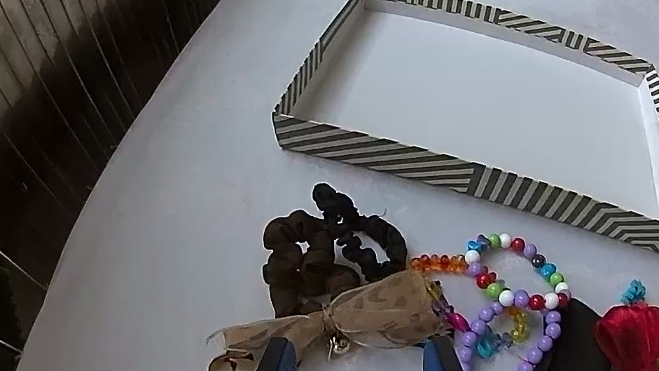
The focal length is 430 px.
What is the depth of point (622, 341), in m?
0.210
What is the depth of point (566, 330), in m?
0.230
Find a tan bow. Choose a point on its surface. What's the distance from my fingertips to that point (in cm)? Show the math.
Where the fingertips would meet: pixel (360, 349), depth ≈ 13.1 cm
Tan bow: pixel (389, 313), depth ≈ 23.2 cm
Ahead = object depth - fingertip depth = 23.2 - 13.1 = 10.1 cm
Right of the fingertips ≈ 1.6 cm
Down from the fingertips ≈ 0.6 cm
Straight-line distance = √(ahead² + right² + down²) = √(10.1² + 1.6² + 0.6²) = 10.2 cm
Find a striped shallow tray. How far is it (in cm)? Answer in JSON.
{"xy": [300, 135], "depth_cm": 30.7}
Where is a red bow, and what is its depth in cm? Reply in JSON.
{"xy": [634, 335], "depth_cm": 21.5}
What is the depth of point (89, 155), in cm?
41.8
